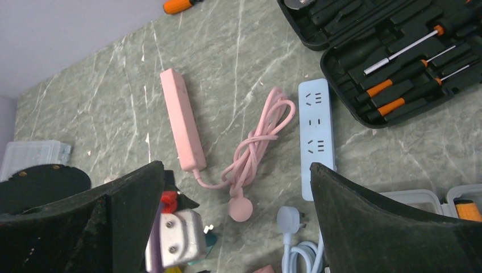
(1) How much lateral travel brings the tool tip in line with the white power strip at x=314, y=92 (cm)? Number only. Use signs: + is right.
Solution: +10.6
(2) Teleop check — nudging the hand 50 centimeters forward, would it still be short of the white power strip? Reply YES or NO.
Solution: NO
